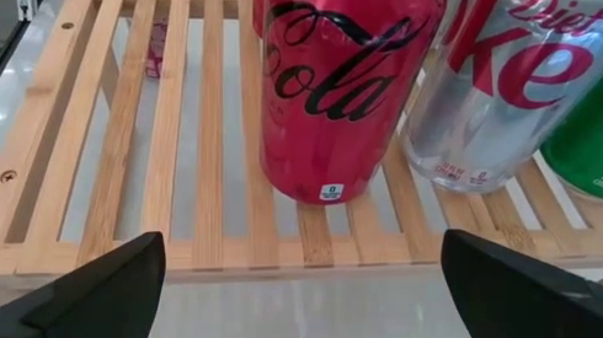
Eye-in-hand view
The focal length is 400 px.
Which has the larger distance to the camera, the point at column 164, row 256 or the point at column 110, row 181? the point at column 110, row 181
Which has the larger distance to the camera, the point at column 201, row 156 or the point at column 142, row 261? the point at column 201, row 156
Which has the larger distance to the camera, the point at column 515, row 334 or the point at column 598, row 121? the point at column 598, row 121
Depth of the point at column 69, row 127 from the viewer? 223mm.
Work out how far the point at column 110, row 181 is from the point at column 69, row 127. Estimated: 49mm.
how far between the point at column 201, row 156 and the point at column 598, row 121 Approximately 208mm.
